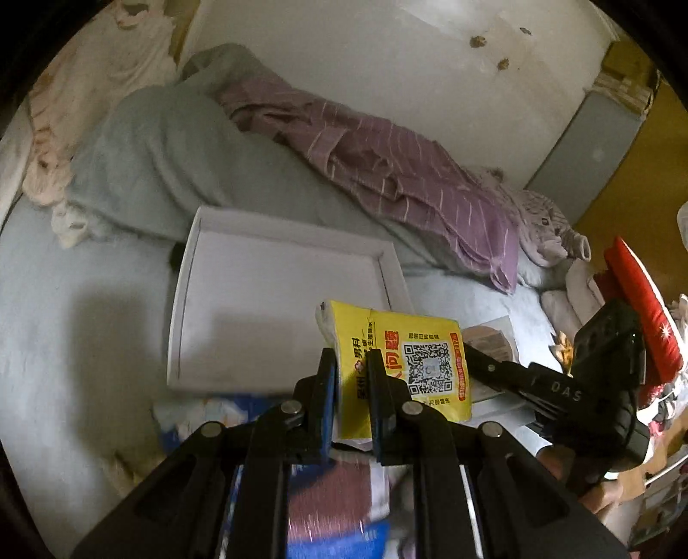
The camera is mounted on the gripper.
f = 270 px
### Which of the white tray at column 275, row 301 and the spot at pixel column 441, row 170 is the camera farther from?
spot at pixel column 441, row 170

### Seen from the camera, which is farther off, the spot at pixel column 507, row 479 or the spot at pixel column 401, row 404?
spot at pixel column 401, row 404

